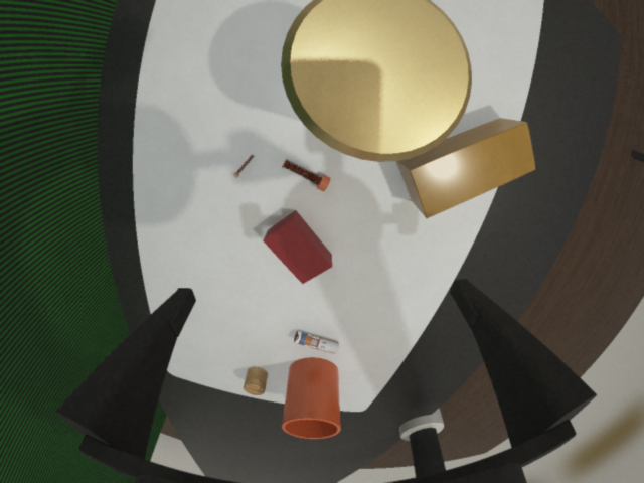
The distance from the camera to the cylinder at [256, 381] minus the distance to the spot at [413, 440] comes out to -0.086 meters.
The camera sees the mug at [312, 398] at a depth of 0.258 meters.
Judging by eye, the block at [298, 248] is 0.214 meters from the camera.
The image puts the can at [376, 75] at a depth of 0.080 meters.
